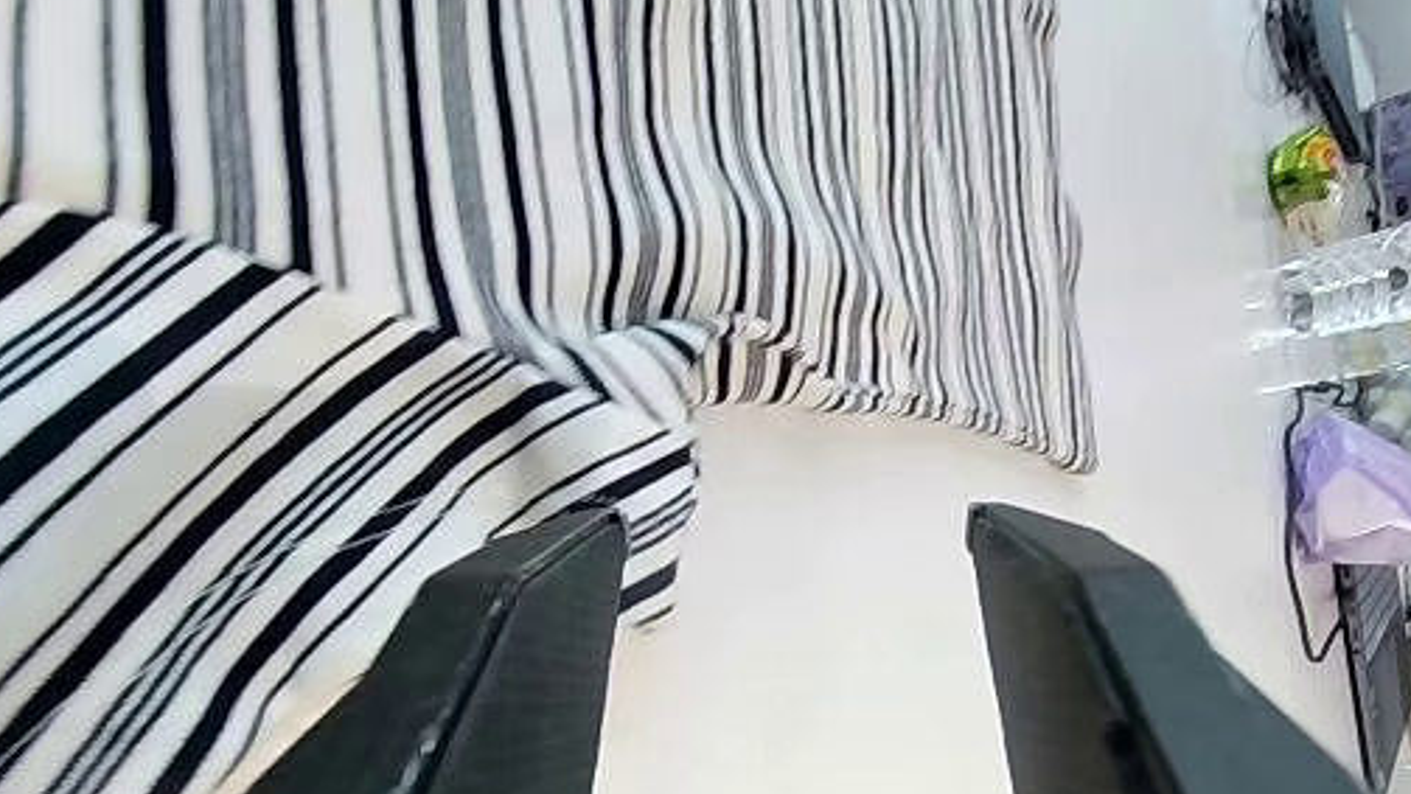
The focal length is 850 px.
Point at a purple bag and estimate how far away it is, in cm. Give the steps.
Location: (1378, 503)
Edges: (1375, 436), (1375, 562)
Apparent span = 562 - 436 = 126 px
Real span: about 9.5 cm
Depth = focal length * real span / apparent span = 850 * 9.5 / 126 = 64.1 cm
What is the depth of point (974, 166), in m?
0.30
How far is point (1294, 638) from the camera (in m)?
0.61
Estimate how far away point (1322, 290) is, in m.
0.66
